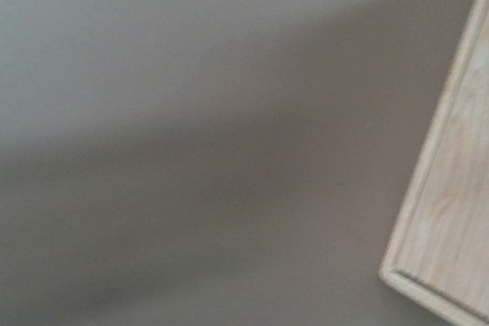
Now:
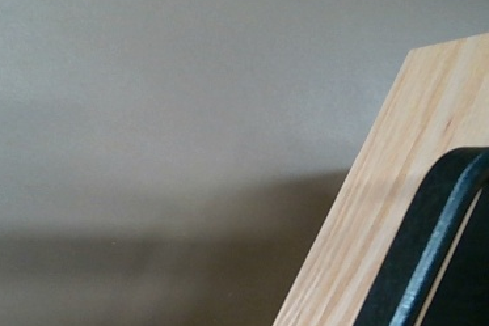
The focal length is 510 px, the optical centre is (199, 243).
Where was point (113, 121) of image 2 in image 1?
out of view
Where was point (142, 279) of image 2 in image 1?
[325, 75]
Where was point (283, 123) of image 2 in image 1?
out of view
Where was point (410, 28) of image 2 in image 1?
out of view
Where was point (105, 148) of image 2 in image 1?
out of view
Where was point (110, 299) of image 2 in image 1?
[304, 94]
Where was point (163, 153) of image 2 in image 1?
out of view
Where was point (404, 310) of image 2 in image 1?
out of view
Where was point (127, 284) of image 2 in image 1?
[315, 81]
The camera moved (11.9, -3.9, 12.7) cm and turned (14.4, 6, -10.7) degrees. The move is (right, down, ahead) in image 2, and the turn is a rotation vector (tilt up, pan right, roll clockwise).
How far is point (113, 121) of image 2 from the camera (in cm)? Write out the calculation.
In image 1: out of view, so can't triangulate
Depth by eye ≈ 33.1 cm
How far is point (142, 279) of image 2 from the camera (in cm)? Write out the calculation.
In image 1: (325, 75)
Lens distortion: small
With the camera's turn undone = (325, 75) rotated by (-14.4, -6, 10.7) degrees = (281, 230)
Disparity in x = 281 - 142 = 139 px
Pixels from centre = 281 - 199 = 82 px
Depth = (focal length × move right - pixels from centre × move ahead) / disparity = (510 × 11.9 - 82 × 12.7) / 139 = (6069 - 1041.4) / 139 = 5027.6 / 139 = 36.2 cm
